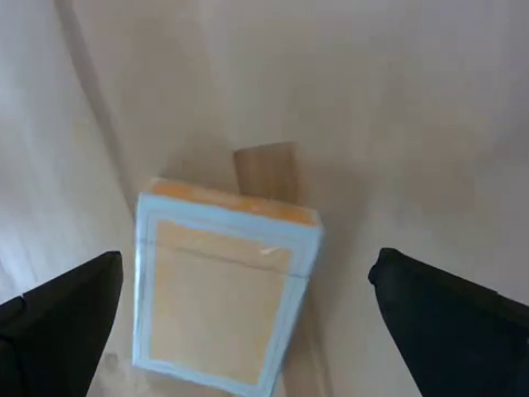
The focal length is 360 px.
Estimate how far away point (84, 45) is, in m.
0.129
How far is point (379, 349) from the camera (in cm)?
15.8
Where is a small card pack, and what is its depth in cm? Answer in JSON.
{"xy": [225, 289], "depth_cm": 13.9}
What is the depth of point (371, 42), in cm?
11.0
